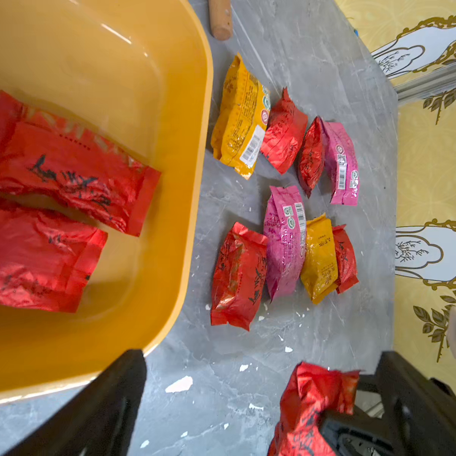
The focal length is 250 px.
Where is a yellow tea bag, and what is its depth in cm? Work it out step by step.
Pixel: (238, 133)
Endpoints: (220, 111), (267, 122)
Size in pixels = √((267 - 220)² + (122 - 111)²) = 48 px
Actual size ≈ 5.1 cm
Distance from the camera = focal length · actual size / size in pixels = 250 · 5.1 / 48 = 26.6 cm
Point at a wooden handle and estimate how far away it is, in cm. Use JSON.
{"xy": [220, 24], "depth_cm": 26.3}
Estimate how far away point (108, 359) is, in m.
0.15
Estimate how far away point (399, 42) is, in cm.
59.2
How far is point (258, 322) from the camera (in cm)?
31.1
